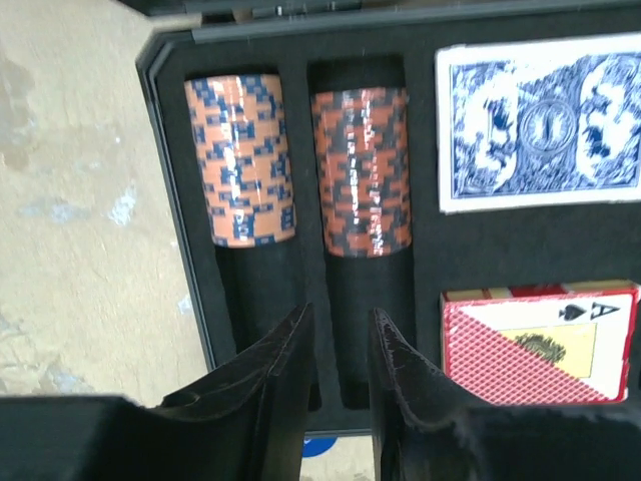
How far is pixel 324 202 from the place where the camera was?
0.187 m

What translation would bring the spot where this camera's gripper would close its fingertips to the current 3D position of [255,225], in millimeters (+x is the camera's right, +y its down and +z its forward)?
(-33, -32, 36)

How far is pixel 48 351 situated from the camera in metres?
0.300

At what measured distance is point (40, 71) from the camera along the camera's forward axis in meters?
0.241

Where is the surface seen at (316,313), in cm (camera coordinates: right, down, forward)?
(-0.1, 3.5, 21.2)

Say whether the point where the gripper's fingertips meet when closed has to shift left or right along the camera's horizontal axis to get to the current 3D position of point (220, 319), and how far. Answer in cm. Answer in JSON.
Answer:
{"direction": "left", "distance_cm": 5.6}

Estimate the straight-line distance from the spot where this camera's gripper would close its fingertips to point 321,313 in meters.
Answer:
0.064

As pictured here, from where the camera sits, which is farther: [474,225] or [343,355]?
[343,355]

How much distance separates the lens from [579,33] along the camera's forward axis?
157 mm

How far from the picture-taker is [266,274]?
0.762 ft

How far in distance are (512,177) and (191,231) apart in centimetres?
14.5

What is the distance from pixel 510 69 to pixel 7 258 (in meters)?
0.300

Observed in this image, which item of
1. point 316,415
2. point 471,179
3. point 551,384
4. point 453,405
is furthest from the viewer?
point 316,415

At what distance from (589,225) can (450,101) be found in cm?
8.6

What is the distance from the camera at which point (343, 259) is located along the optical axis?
0.222 m

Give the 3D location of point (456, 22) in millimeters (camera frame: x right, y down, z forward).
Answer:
(53, -85, 164)

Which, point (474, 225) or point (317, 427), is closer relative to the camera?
point (474, 225)

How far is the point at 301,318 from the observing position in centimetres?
12.6

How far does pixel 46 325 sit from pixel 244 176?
0.666ft

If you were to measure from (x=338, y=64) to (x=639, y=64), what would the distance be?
121 mm

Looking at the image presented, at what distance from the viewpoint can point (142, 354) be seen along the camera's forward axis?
0.966 ft

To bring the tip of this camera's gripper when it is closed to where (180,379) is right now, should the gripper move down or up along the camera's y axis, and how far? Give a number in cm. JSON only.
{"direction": "down", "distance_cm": 6.8}

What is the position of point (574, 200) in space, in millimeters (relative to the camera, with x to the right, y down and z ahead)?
(109, -17, 175)

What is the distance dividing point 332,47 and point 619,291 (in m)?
0.166

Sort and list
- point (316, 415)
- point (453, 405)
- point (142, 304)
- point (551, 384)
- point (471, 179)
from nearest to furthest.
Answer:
point (453, 405)
point (471, 179)
point (551, 384)
point (316, 415)
point (142, 304)

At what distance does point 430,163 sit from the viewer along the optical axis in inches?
7.15

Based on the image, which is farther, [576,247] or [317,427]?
[317,427]
